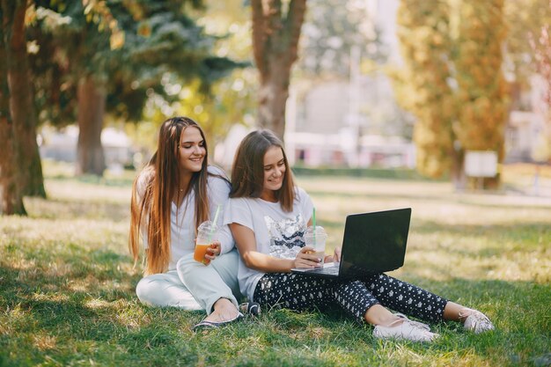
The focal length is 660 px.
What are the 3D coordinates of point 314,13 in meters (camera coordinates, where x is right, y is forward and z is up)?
(2.37, 40.06, 10.27)

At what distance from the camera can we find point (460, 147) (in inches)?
886

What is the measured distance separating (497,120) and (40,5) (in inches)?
576

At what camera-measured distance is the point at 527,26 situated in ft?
82.0

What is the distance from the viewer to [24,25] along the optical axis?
8.66 metres

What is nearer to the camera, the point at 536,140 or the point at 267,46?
the point at 267,46

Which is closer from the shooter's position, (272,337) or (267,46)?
(272,337)

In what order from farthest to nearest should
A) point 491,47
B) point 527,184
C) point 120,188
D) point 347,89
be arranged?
point 347,89, point 527,184, point 491,47, point 120,188

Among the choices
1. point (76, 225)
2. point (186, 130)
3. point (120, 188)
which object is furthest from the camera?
point (120, 188)

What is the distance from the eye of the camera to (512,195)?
766 inches

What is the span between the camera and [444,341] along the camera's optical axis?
3.35 metres

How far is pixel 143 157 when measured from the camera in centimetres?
4372

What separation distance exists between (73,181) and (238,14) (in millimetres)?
14823

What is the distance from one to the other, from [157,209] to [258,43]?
6.19 m

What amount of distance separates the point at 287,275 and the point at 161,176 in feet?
3.44

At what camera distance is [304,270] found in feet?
12.1

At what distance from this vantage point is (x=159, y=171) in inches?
169

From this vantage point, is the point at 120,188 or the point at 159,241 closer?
the point at 159,241

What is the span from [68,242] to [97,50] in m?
10.2

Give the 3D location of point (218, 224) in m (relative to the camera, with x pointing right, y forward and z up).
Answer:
(-0.36, 4.16, -0.26)

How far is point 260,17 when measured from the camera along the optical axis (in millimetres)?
9875

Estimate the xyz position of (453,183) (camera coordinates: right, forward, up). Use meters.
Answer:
(6.26, 23.25, 0.00)

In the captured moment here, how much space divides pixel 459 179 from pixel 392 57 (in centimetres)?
1651
